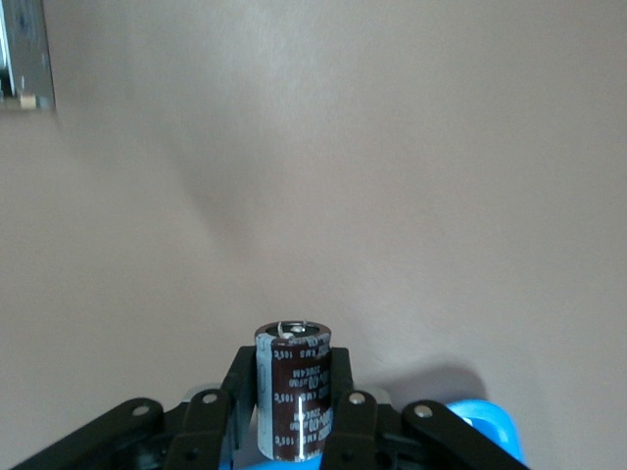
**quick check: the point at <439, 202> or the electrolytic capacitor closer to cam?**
the electrolytic capacitor

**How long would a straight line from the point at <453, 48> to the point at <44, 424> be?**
roughly 419mm

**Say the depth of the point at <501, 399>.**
roughly 315mm

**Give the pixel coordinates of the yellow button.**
I can't answer that: there isn't a yellow button in the photo.

